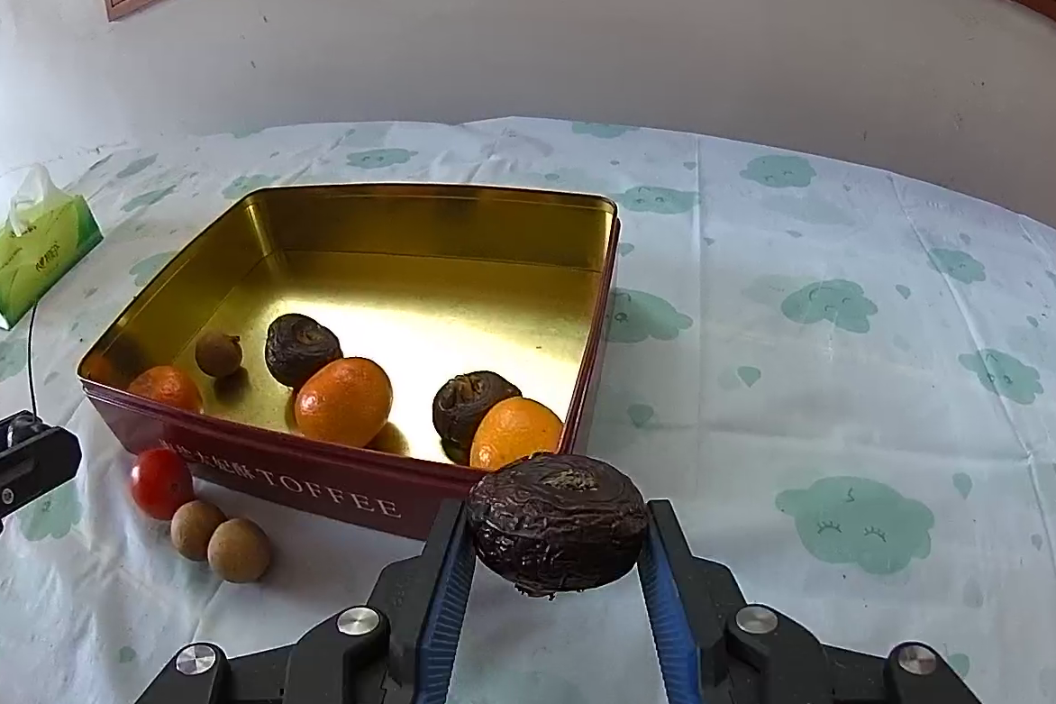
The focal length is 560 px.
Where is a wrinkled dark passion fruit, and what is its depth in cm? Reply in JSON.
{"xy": [556, 522], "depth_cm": 10.2}
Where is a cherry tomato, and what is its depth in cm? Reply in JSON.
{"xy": [162, 481], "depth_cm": 18.3}
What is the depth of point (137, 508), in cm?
19.6
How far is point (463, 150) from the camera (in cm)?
44.2
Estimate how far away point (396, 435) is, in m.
0.229
